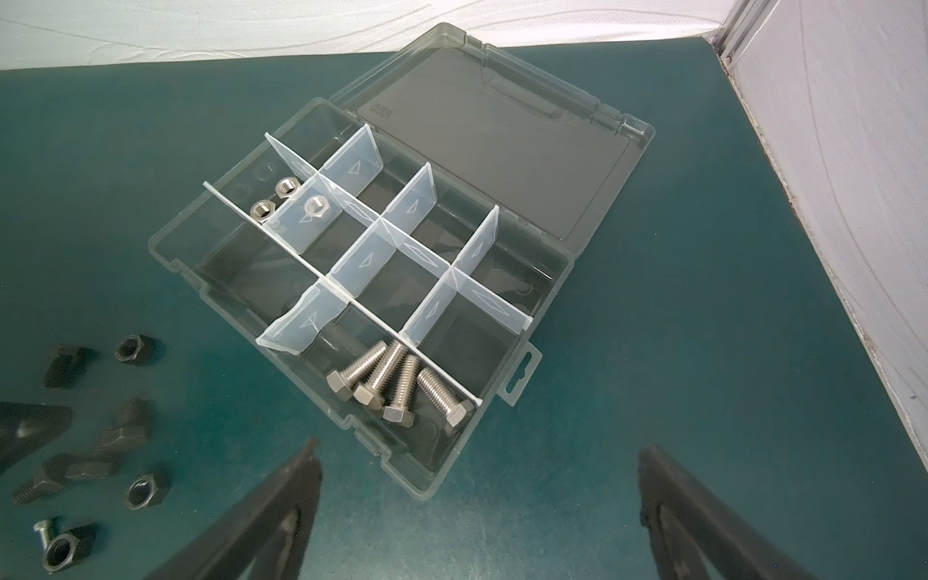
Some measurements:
The horizontal offset in the image from the tool tip to the organizer box at x=176, y=261 is 9.6 inches to the left.
The approach-axis offset between the TCP and the organizer box at x=176, y=261 is 7.3 inches.
